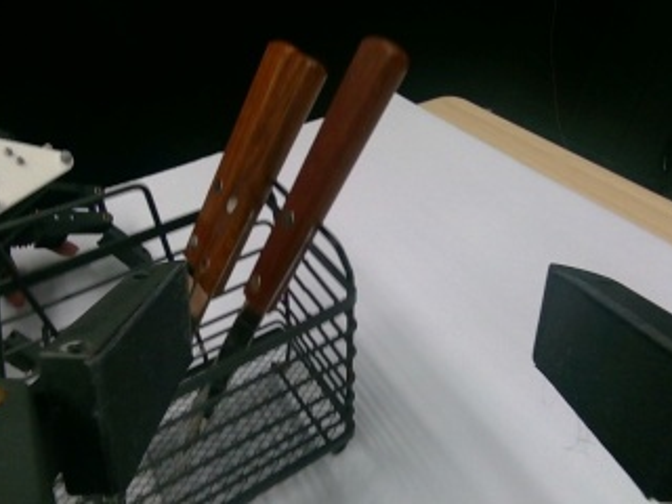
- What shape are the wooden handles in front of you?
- They are long, straight and narrow.
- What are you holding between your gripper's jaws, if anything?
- Nothing that can be seen
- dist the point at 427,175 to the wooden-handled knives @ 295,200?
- approx 31.2 cm
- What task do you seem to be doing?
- Handling wooden-handled utensils in a basket
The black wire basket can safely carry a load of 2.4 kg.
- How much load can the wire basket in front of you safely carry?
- 2.4 kg
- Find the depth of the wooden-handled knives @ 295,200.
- Depth: 14.7 cm.
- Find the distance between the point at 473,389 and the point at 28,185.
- Roughly 27.6 cm.
